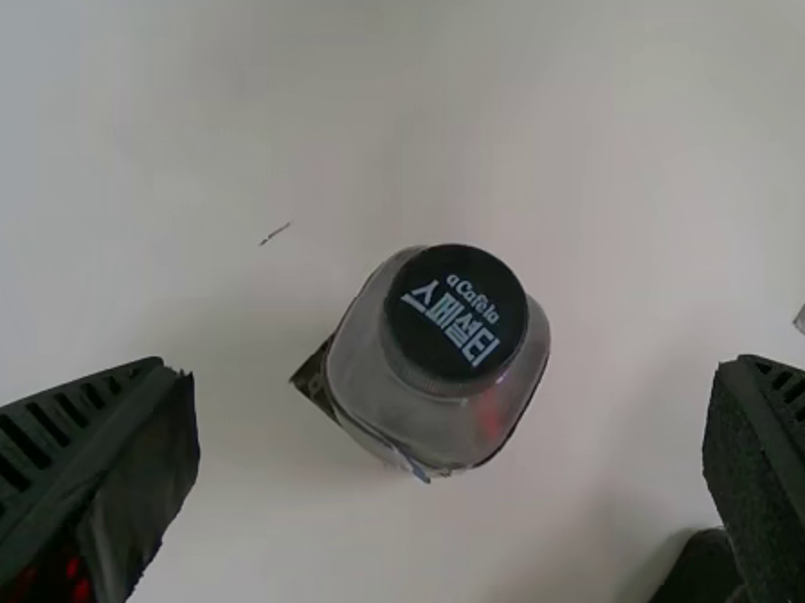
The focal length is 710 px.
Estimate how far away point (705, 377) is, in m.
0.37
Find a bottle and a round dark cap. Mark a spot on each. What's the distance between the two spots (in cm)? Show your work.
Bottle: at (440, 344), depth ≈ 18.2 cm
Round dark cap: at (456, 303), depth ≈ 18.5 cm
Gap across the image ≈ 1.1 cm
Depth gap = 18.5 − 18.2 = 0.3 cm
Total distance = √(gap across the image² + depth gap²) = √(1.1² + 0.3²) = 1.1 cm
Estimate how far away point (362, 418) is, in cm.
21.5
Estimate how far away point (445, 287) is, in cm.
18.6
